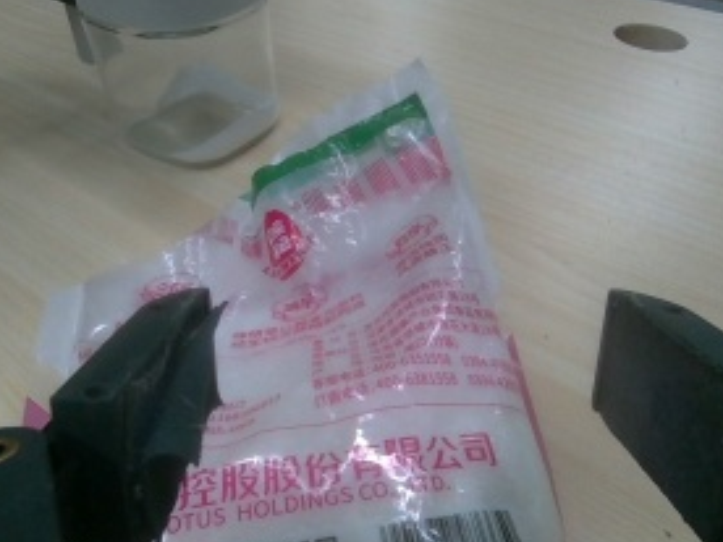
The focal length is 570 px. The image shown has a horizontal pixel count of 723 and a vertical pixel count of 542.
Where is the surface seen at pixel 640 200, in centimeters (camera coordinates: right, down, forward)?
(13.1, -3.3, 27.0)

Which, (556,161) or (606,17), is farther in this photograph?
(606,17)

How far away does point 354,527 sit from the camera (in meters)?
0.111

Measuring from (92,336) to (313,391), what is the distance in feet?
0.362

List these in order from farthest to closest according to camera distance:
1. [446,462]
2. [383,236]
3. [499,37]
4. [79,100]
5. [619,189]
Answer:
[499,37]
[79,100]
[619,189]
[383,236]
[446,462]

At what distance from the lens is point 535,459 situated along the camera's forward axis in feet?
0.436

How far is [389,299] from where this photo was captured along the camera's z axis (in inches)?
6.66

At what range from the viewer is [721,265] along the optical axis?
23.8cm

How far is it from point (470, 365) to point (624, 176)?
0.619 ft

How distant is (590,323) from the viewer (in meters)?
0.215

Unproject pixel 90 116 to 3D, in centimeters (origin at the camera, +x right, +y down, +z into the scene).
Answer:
(-15.4, -8.7, 32.1)

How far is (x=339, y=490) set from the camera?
11.5cm

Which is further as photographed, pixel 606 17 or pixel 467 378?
pixel 606 17

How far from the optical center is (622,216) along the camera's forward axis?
26.1cm

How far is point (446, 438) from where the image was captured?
0.125 m

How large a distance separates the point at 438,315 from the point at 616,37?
0.347m

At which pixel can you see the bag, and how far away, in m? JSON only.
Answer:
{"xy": [362, 362], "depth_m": 0.145}

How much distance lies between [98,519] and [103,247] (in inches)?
7.79
